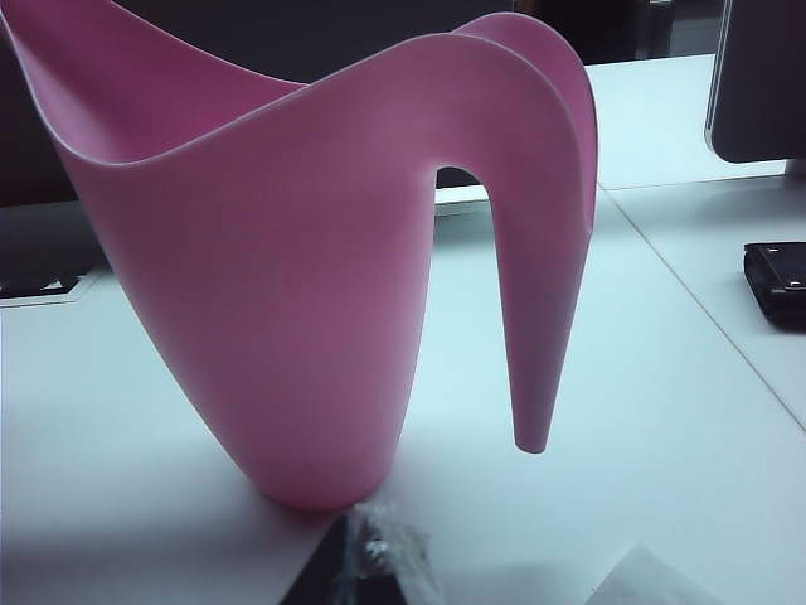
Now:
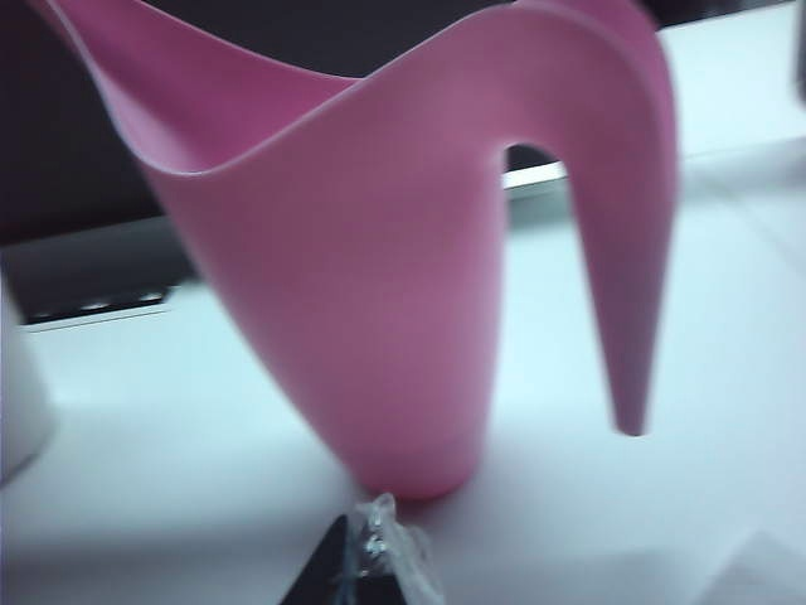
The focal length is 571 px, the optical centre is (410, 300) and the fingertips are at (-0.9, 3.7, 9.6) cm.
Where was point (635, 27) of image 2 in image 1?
[563, 69]
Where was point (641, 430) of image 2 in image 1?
[542, 448]
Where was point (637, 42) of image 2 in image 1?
[564, 84]
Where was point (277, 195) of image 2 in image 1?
[206, 195]
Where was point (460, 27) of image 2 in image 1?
[403, 48]
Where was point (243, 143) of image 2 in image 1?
[174, 137]
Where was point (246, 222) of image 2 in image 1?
[171, 219]
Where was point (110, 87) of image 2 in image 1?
[33, 67]
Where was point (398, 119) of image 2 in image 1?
[331, 131]
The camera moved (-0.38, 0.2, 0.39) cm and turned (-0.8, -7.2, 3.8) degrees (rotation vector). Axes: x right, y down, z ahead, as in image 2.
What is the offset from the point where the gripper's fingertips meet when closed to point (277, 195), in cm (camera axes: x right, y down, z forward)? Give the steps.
Match in image 1: (206, 195)
Lens distortion: small
Corrected for the turn = (206, 195) rotated by (0.8, 7.2, -3.8) degrees = (277, 202)
Disparity in y = 202 - 195 = 7 px, too small to triangulate
Estimated depth ≈ 16.8 cm
Right of the camera = (x - centre x) · depth / focal length = (277 - 410) · 16.8 / 571 = -3.9 cm
Down from the camera = (y - centre y) · depth / focal length = (195 - 300) · 16.8 / 571 = -3.1 cm
Offset = (right, down, depth) - fingertips = (-3.9, -3.1, 16.8) - (-0.9, 3.7, 9.6) = (-3.0, -6.8, 7.2) cm
Between the fingers? no
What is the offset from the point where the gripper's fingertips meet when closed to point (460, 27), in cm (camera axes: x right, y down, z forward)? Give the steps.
Match in image 1: (403, 48)
Lens distortion: small
Corrected for the turn = (403, 48) rotated by (0.8, 7.2, -3.8) degrees = (458, 36)
Disparity in y = 36 - 27 = 9 px, too small to triangulate
Estimated depth ≈ 14.5 cm
Right of the camera = (x - centre x) · depth / focal length = (460 - 410) · 14.5 / 571 = 1.3 cm
Down from the camera = (y - centre y) · depth / focal length = (27 - 300) · 14.5 / 571 = -6.9 cm
Offset = (right, down, depth) - fingertips = (1.3, -6.9, 14.5) - (-0.9, 3.7, 9.6) = (2.2, -10.6, 4.9) cm
Between the fingers? no
